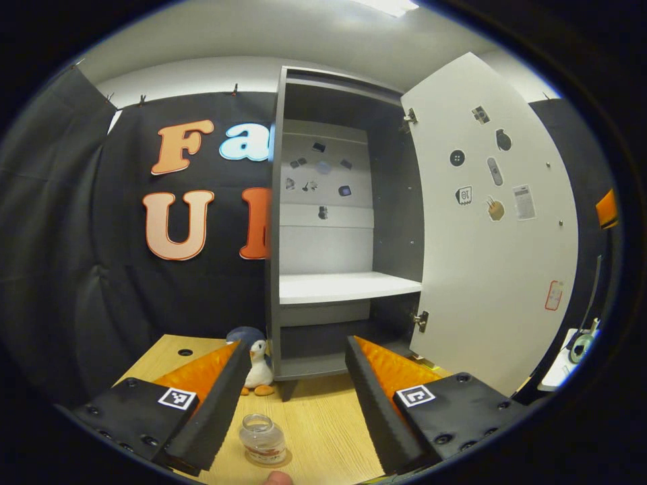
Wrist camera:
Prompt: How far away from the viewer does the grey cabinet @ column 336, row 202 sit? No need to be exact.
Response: Roughly 709 millimetres from the viewpoint.

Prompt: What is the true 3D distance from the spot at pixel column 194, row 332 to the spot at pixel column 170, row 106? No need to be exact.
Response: Around 1280 millimetres.

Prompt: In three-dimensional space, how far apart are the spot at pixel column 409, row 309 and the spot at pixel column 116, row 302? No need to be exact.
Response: Looks like 1107 millimetres.

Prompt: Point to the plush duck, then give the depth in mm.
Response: column 257, row 369, 435 millimetres

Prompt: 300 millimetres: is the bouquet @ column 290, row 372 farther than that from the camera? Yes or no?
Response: This image doesn't seem to have a bouquet in it.

